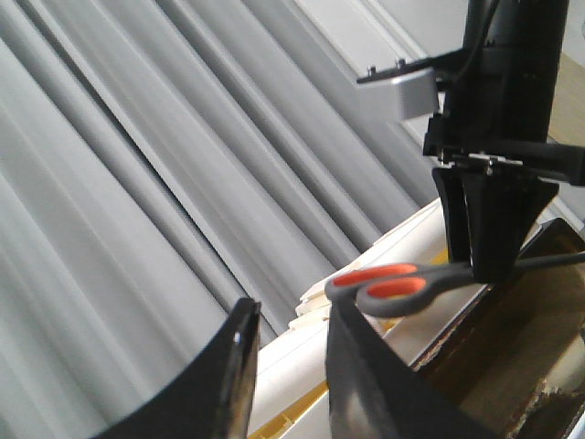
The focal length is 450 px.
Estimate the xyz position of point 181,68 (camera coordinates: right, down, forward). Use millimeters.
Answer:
(-246, -293, 997)

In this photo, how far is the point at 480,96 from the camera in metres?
0.264

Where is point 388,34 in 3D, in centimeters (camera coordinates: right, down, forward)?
(23.3, -40.9, 111.2)

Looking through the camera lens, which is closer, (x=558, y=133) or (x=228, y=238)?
(x=228, y=238)

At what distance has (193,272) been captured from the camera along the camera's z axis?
2.716 feet

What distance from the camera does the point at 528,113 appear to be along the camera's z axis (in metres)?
0.254

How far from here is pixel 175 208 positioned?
2.821ft

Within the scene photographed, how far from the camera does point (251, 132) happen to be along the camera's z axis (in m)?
0.965

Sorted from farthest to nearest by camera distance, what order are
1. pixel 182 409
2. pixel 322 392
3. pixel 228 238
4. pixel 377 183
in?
pixel 377 183, pixel 228 238, pixel 322 392, pixel 182 409

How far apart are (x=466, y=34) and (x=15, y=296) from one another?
79.7 cm

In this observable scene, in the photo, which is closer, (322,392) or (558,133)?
(322,392)

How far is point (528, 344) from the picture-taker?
0.409m

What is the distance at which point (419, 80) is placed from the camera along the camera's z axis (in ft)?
0.790

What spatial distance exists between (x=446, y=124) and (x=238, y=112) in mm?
738

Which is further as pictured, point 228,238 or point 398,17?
point 398,17

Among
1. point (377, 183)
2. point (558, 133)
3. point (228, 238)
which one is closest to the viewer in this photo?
point (228, 238)

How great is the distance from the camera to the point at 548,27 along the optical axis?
0.816ft

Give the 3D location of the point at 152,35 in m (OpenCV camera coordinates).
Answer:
(-0.312, -0.368, 1.007)

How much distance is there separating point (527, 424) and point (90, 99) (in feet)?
3.018

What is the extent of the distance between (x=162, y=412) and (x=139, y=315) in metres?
0.790

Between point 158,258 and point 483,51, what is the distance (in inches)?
27.02

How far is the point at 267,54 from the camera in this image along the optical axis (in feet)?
3.491

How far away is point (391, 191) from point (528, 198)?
74.5 cm
